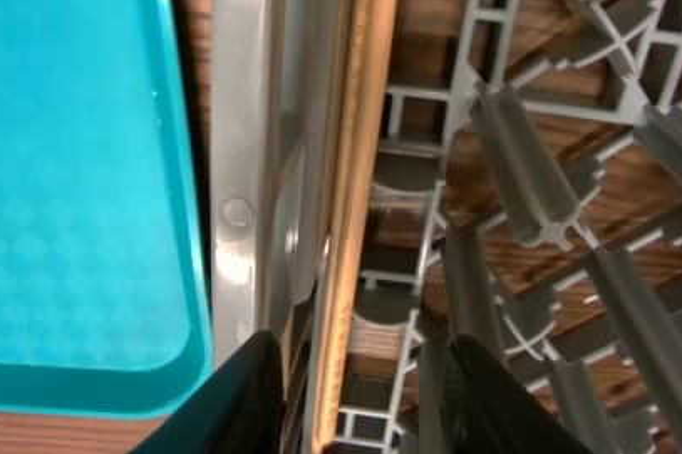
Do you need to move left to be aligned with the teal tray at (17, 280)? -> yes
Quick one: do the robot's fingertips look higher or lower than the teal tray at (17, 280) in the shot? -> In the shot, the robot's fingertips appear lower than the teal tray at (17, 280).
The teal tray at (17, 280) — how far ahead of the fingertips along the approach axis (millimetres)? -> Estimated 119 mm.
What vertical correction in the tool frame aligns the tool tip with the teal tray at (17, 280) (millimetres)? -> The gripper should go 72 mm down.
